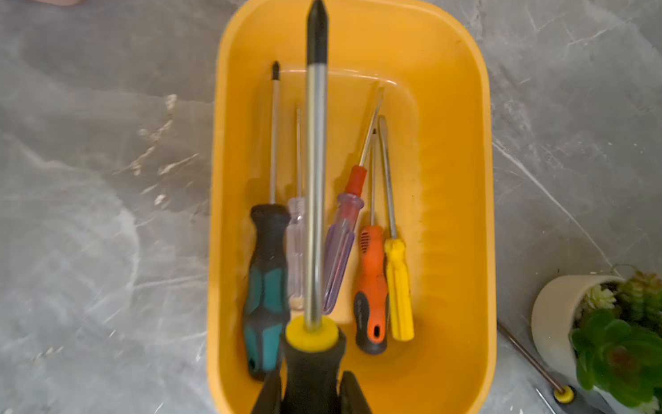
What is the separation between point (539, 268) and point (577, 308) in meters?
0.044

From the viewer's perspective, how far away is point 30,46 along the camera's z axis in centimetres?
19.6

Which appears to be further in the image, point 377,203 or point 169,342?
point 377,203

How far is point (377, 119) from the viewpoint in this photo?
0.250 metres

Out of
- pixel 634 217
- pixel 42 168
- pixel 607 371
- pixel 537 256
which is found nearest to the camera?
pixel 42 168

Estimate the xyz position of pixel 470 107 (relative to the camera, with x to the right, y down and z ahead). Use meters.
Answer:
(0.090, -0.060, 0.206)

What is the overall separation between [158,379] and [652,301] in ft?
1.119

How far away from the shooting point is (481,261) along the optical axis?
0.642 feet

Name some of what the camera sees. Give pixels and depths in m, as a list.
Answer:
- black-and-yellow screwdriver (315,167): 0.079 m
- storage box (449,182): 0.226 m

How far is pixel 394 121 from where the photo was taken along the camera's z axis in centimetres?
25.3

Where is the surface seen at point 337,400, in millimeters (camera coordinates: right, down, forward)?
(2, 48, 78)

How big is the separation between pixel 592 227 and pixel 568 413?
0.154 meters

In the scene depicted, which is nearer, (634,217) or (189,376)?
(189,376)

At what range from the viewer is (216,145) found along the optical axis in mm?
156

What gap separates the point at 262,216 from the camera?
0.199 metres

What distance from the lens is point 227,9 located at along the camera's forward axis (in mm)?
233

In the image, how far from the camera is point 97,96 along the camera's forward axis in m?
0.203

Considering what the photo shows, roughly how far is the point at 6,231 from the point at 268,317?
184 mm
